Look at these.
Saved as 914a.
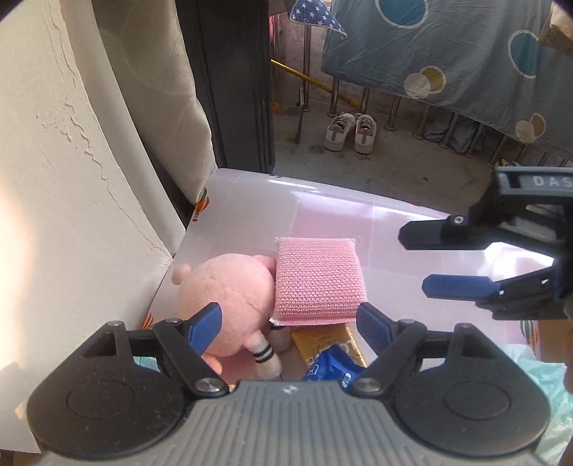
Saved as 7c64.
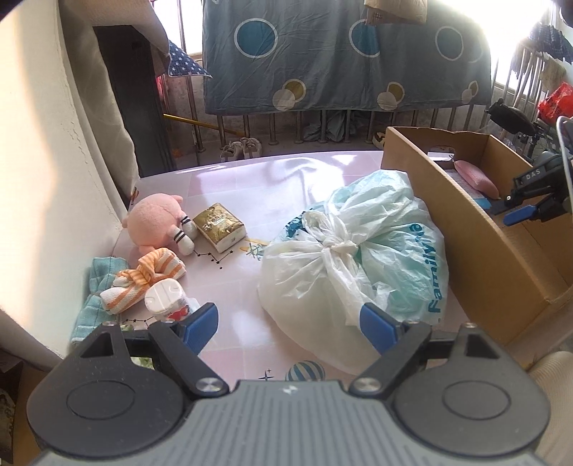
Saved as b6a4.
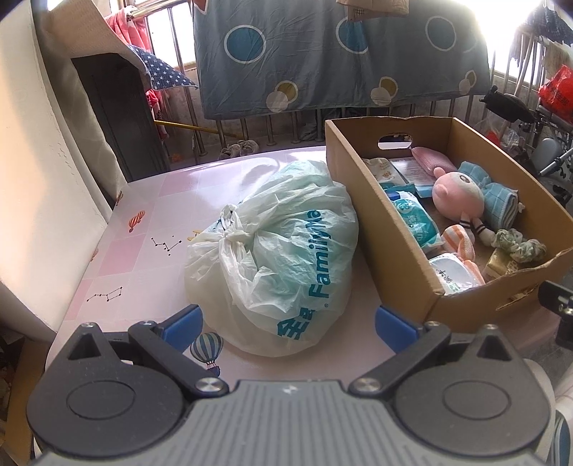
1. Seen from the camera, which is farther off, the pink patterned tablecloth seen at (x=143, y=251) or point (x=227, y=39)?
Point (x=227, y=39)
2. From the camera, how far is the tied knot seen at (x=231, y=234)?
31.0 centimetres
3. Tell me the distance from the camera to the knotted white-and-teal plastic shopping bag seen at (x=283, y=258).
28.8 centimetres
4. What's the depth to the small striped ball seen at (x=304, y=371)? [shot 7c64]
26.4 centimetres
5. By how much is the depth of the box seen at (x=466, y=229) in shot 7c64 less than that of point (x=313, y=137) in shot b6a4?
130.2 centimetres
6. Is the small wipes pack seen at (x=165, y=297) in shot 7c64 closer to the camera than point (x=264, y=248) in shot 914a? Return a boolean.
True
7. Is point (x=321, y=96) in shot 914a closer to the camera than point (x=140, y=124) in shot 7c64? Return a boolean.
False
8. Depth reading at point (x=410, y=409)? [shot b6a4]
4.7 centimetres
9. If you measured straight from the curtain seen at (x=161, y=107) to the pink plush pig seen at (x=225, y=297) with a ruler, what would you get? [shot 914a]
20.2 centimetres
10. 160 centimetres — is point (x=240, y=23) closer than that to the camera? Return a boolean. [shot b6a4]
True
